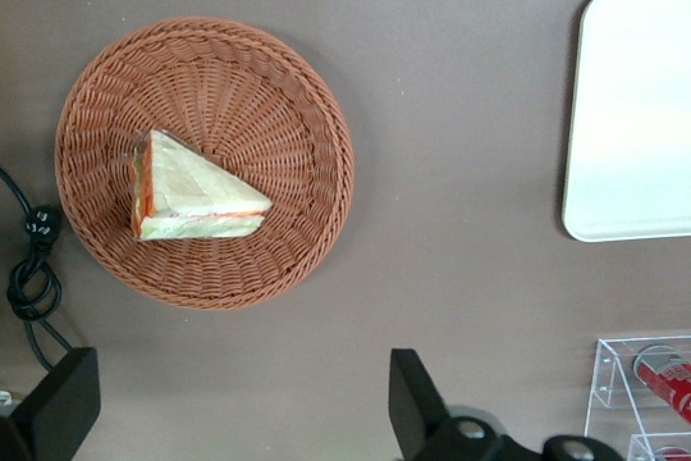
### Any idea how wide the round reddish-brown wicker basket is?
11.6 in

